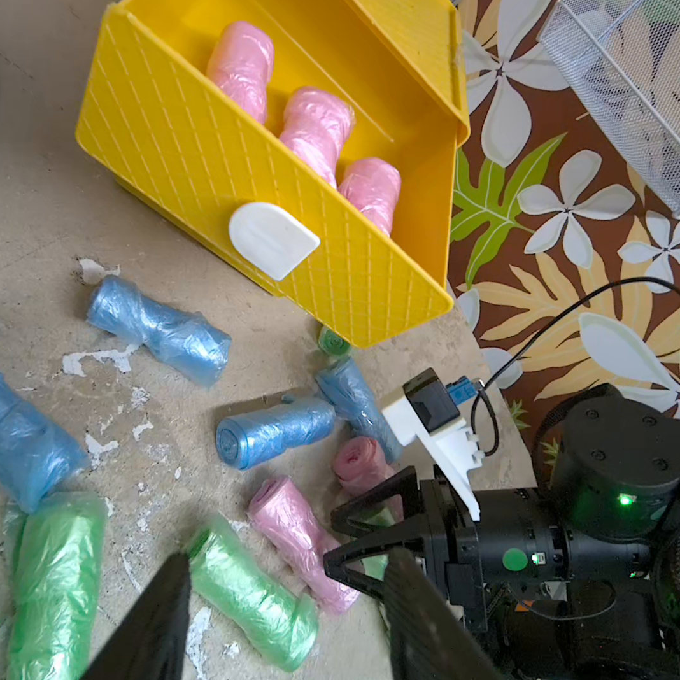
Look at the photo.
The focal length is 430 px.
### Side offset from my fingertips to the open yellow drawer seen at <183, 157>?
I need to move sideways to line up with the open yellow drawer seen at <183, 157>, and the move is 1.9 in to the left.

### How much does the wrist need to advance for the fingertips to be even with the open yellow drawer seen at <183, 157>?
Along the tool axis, the open yellow drawer seen at <183, 157> sits beyond the tool tip by 5.3 in.

### camera view, up or down, to get the fingers pointed at the open yellow drawer seen at <183, 157>
From the wrist cam's viewpoint, getting the tool on the open yellow drawer seen at <183, 157> means going up.

